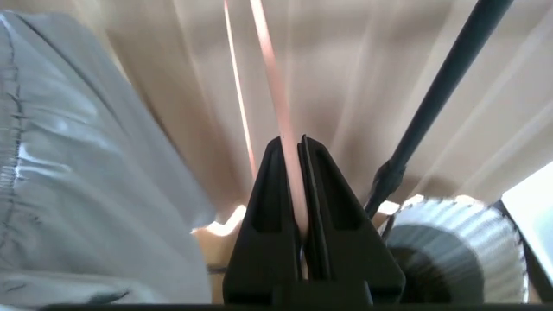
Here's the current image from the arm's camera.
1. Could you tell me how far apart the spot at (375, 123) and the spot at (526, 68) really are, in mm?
323 millimetres
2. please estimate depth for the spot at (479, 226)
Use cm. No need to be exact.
72 centimetres
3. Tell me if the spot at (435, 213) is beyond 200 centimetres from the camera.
no
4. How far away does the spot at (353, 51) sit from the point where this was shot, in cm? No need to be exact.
48 centimetres
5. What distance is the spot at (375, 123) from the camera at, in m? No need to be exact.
0.66 metres
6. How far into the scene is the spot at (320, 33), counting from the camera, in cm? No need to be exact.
44 centimetres
